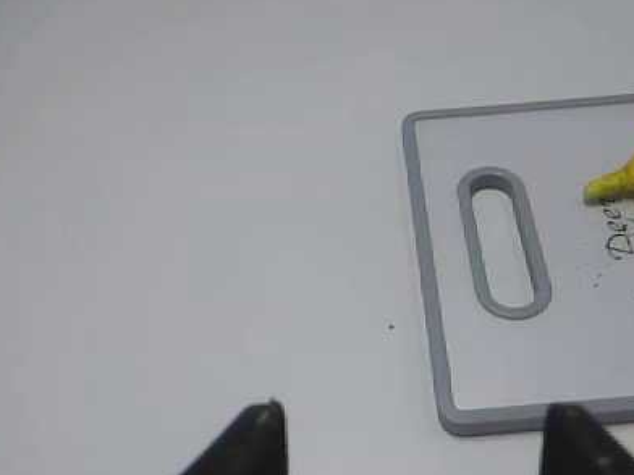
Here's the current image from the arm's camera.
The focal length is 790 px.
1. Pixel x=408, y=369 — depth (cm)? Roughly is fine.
Approximately 40 centimetres.
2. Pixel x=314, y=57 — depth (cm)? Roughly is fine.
Approximately 58 centimetres.
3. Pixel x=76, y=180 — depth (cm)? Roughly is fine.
Approximately 52 centimetres.
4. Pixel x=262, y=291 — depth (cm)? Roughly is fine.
Approximately 44 centimetres.
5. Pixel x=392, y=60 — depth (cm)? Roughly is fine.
Approximately 57 centimetres.
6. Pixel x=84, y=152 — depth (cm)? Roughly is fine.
Approximately 54 centimetres.
